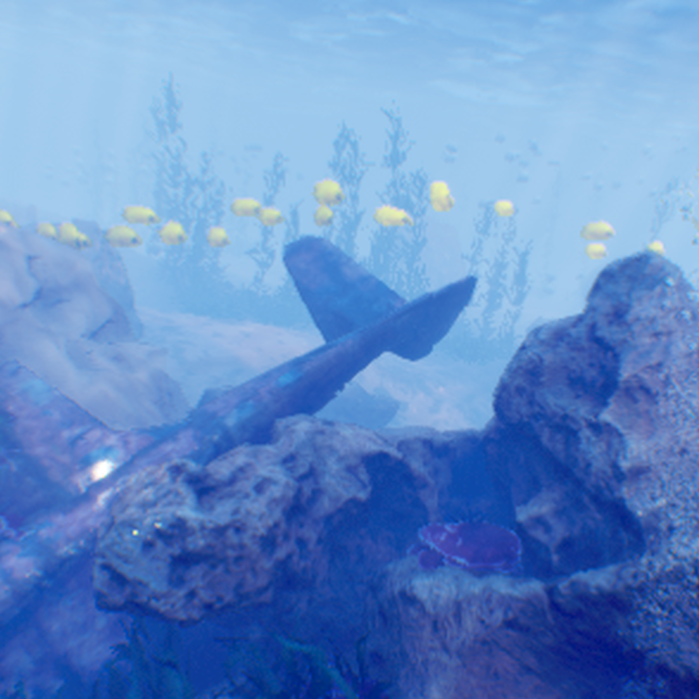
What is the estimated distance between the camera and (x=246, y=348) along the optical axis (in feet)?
70.9

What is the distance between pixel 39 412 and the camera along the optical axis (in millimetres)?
10157

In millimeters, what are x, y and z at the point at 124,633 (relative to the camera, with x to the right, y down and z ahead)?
(-2563, 3299, 8912)

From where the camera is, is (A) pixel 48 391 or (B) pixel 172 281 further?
(B) pixel 172 281

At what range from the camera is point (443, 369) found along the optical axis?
2541 centimetres

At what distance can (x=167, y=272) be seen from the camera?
32.2 meters

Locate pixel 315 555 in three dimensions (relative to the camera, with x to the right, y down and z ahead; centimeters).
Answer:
(-35, 227, 834)

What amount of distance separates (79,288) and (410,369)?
1310 cm

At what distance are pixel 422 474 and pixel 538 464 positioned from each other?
158 cm

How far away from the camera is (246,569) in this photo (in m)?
7.53

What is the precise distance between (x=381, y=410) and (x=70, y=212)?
5318 cm

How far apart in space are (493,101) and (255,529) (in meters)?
53.0

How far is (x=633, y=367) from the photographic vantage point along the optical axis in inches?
297

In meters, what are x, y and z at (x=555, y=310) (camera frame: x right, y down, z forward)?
(12.11, -2.22, 43.68)

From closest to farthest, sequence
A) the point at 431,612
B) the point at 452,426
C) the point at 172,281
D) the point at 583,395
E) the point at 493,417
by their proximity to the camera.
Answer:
the point at 431,612 < the point at 583,395 < the point at 493,417 < the point at 452,426 < the point at 172,281

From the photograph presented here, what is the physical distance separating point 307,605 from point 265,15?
34779mm

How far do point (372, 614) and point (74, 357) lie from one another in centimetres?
691

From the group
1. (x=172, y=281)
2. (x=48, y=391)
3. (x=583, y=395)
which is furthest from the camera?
(x=172, y=281)

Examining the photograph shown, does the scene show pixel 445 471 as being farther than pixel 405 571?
Yes

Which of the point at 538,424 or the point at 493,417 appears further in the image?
the point at 493,417

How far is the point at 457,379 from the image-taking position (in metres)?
24.8

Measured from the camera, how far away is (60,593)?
9.00 meters

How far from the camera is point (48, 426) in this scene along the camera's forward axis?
33.0 feet
